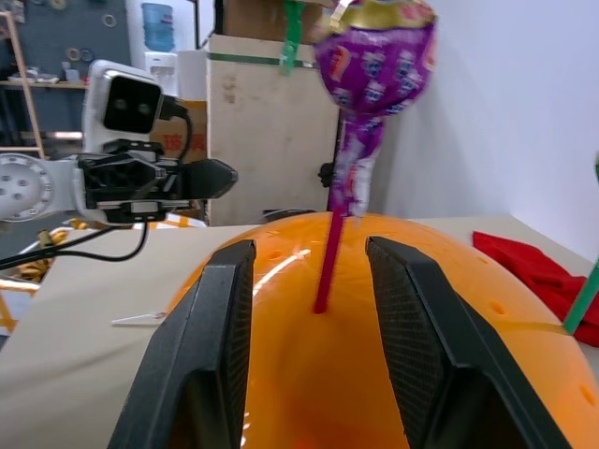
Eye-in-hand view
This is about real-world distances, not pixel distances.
As the crow flies, the point at (x=450, y=293) to the point at (x=555, y=251) is 72.3 cm.
When the point at (x=238, y=124) and the point at (x=555, y=251) are compared by distance to the camera, the closer is the point at (x=555, y=251).
From the lens, the point at (x=450, y=293) is about 7.0 cm away.
Between the point at (x=236, y=297) and the point at (x=18, y=336), the greater distance from the camera belongs to the point at (x=18, y=336).
The camera depth at the point at (x=217, y=94) is 93.7 cm.
A straight line from the point at (x=217, y=94) to the point at (x=236, y=297) would be 94.9 cm long.
The depth of the point at (x=248, y=50) is 90.0 cm.
